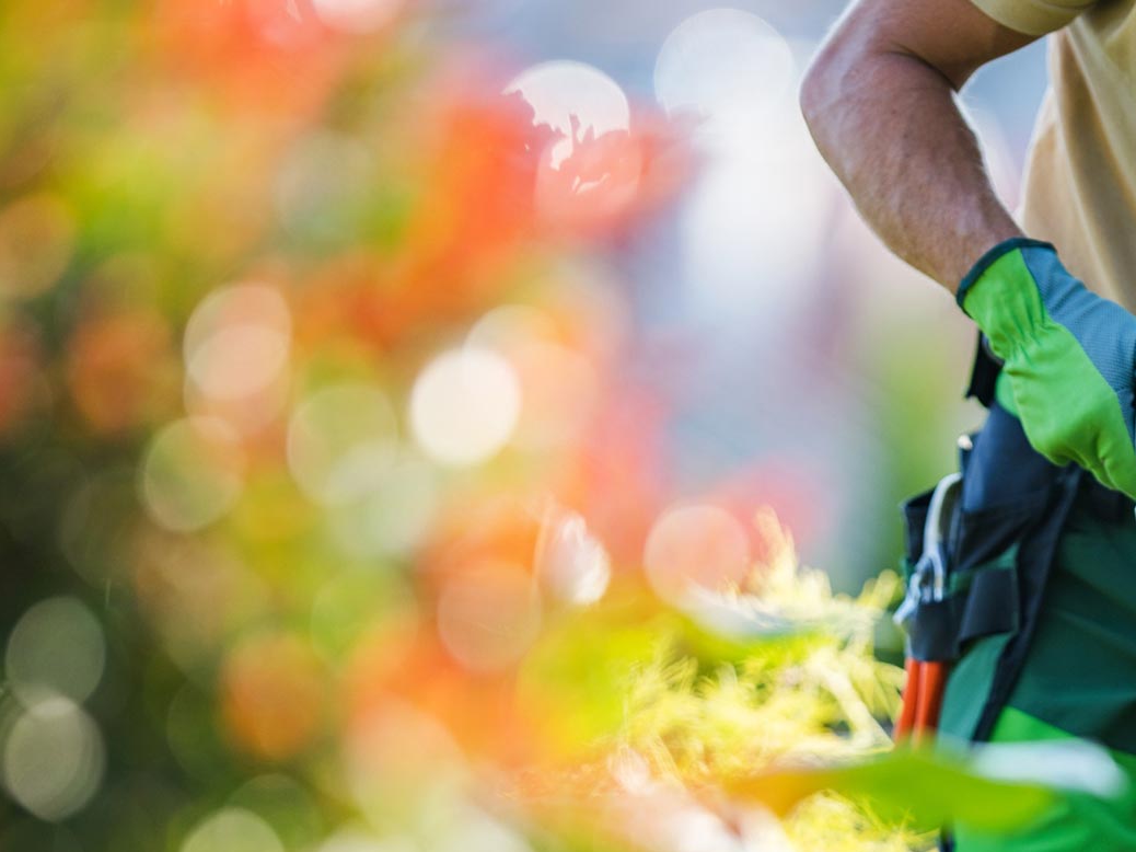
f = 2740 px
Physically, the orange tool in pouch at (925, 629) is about 0.22 m in length.
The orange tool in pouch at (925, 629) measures 0.05 m across.
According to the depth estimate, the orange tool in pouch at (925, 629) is 2.23 m from the camera.
